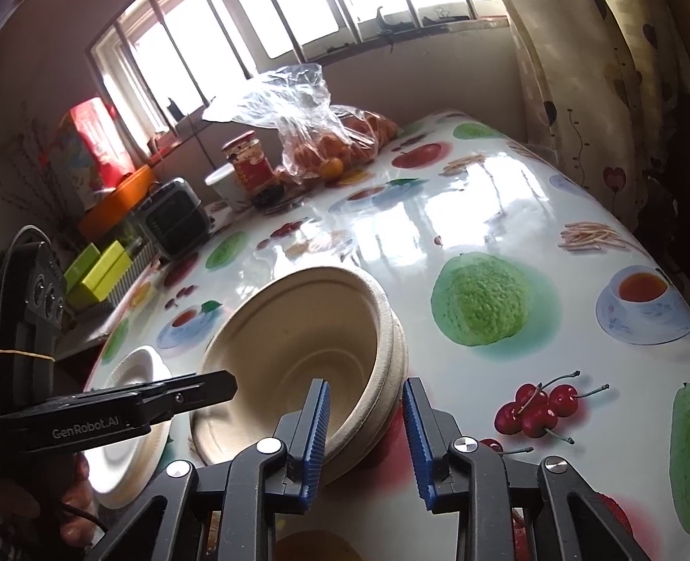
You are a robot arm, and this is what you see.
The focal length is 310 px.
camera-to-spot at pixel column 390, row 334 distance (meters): 0.12
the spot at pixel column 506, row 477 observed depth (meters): 0.06
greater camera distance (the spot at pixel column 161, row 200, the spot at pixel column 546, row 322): spot at pixel column 161, row 200
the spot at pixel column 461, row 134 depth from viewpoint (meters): 0.42
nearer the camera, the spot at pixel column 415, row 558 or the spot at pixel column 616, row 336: spot at pixel column 415, row 558
